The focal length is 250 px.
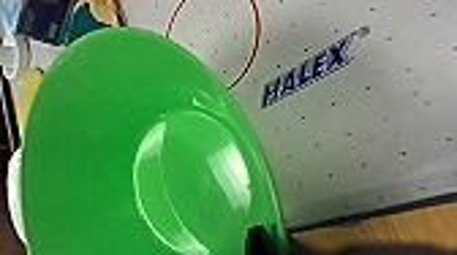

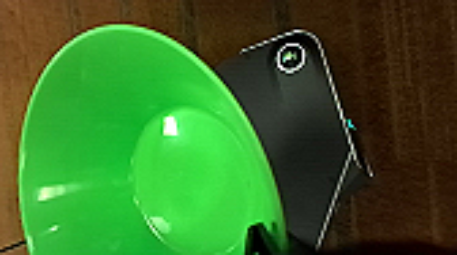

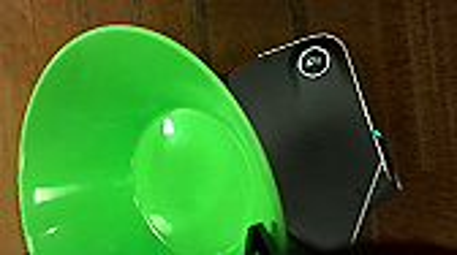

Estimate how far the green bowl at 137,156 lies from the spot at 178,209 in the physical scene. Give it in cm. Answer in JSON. {"answer_cm": 5.4}
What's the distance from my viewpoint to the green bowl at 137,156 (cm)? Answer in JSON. {"answer_cm": 19.4}
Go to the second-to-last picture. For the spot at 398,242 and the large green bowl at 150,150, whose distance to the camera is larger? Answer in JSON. {"answer": "spot at 398,242"}
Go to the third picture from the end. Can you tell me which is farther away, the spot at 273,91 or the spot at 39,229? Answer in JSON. {"answer": "spot at 273,91"}
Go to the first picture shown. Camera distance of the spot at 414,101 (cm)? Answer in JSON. {"answer_cm": 16.4}
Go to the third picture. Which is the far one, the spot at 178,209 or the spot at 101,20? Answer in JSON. {"answer": "spot at 101,20"}
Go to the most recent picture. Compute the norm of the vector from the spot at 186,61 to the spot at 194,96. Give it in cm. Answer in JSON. {"answer_cm": 3.3}
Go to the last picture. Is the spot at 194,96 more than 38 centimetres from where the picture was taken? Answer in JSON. {"answer": false}
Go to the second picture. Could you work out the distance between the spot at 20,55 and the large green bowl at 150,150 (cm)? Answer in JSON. {"answer_cm": 173.4}
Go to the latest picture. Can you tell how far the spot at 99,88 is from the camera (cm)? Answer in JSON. {"answer_cm": 16.6}
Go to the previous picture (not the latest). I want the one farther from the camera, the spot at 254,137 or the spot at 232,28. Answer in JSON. {"answer": "spot at 232,28"}
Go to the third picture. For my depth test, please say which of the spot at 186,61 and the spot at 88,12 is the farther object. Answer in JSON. {"answer": "spot at 88,12"}
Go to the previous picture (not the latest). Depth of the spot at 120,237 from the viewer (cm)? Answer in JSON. {"answer_cm": 17.6}
